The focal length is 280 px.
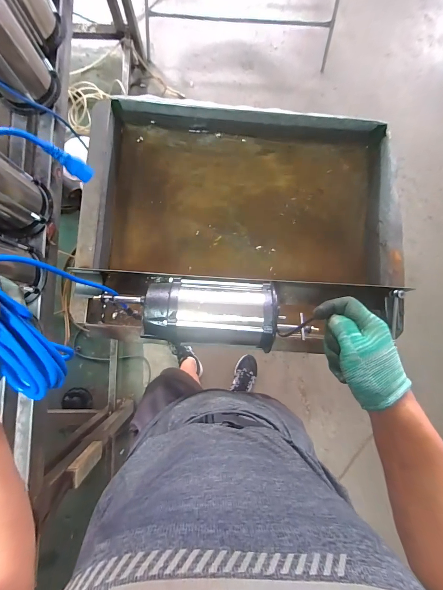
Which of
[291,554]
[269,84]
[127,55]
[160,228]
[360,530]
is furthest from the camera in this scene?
[269,84]

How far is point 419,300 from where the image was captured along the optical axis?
4.609 ft

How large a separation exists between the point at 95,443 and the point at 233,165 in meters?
0.959

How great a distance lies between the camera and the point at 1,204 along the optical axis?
0.526m

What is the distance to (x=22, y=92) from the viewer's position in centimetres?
59.8

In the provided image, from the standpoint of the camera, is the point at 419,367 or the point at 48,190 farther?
the point at 419,367

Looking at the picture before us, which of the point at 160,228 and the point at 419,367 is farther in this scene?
the point at 419,367

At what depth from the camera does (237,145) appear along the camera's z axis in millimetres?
795

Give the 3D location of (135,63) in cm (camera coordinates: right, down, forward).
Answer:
(-45.0, -121.3, 145.0)

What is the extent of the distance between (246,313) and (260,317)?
0.090ft

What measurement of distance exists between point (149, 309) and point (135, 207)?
1.334 ft

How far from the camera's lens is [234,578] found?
0.191 metres

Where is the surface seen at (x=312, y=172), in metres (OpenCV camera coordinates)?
(0.274, -0.367, 0.832)

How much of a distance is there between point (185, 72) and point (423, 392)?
2059 mm

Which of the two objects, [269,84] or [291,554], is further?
[269,84]

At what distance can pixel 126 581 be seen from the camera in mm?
191

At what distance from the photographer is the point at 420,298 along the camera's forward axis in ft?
4.611

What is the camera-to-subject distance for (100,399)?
136.7 cm

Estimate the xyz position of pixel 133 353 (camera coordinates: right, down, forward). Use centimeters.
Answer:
(-43.7, 29.2, 137.7)

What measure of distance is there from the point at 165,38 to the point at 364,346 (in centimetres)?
192.4

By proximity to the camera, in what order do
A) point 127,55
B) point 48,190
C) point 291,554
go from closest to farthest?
1. point 291,554
2. point 48,190
3. point 127,55

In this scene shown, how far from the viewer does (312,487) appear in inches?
12.26

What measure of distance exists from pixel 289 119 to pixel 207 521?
80.3cm
